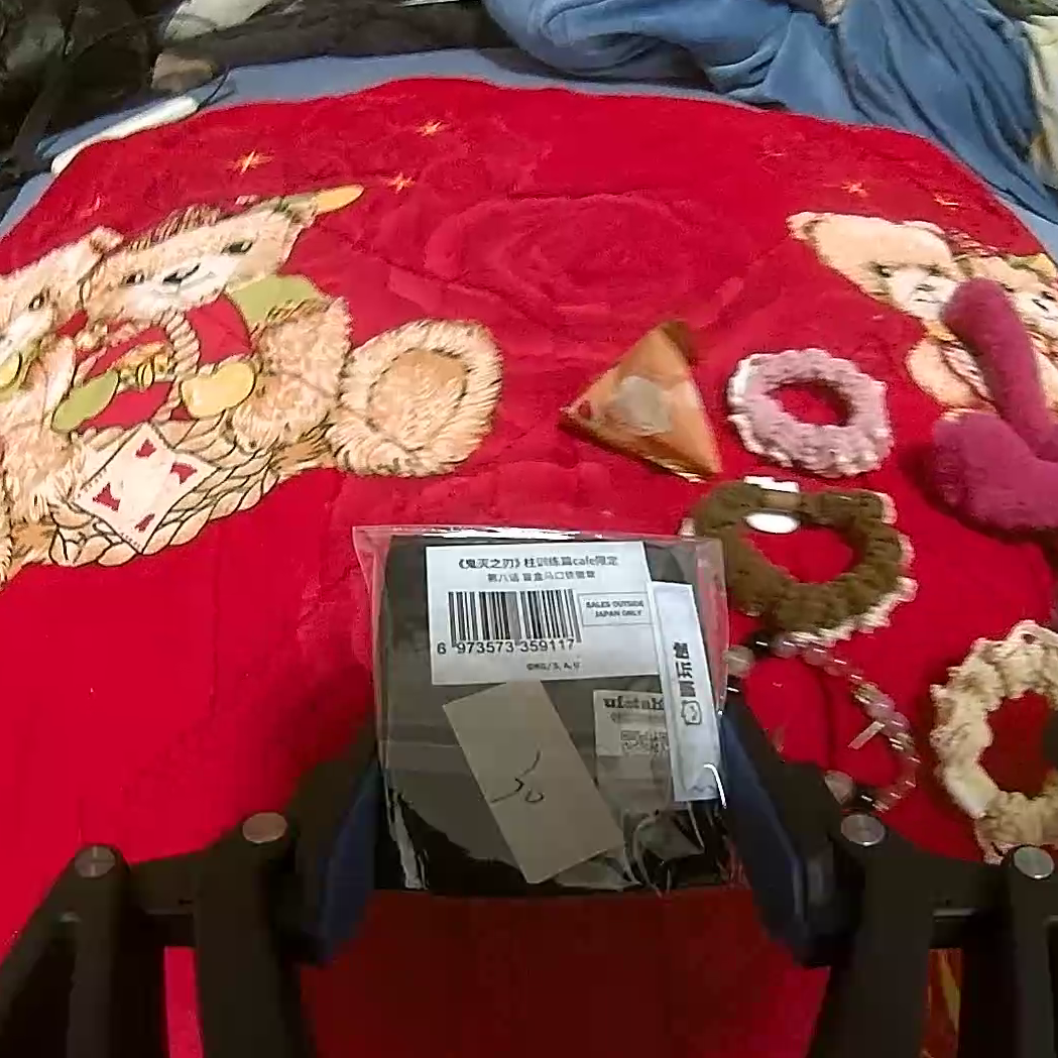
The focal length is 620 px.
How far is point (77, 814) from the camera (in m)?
0.135
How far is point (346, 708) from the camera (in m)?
0.169
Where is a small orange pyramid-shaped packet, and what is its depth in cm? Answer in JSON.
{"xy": [651, 416], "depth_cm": 21.3}
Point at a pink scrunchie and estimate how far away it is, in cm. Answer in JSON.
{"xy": [807, 410], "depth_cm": 25.3}
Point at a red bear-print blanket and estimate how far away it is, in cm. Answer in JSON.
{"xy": [177, 715], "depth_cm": 15.8}
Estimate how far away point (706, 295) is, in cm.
29.9
